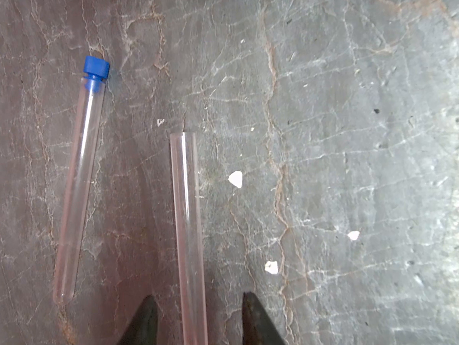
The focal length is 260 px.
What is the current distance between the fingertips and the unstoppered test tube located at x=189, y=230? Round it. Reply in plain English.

Approximately 6 cm.

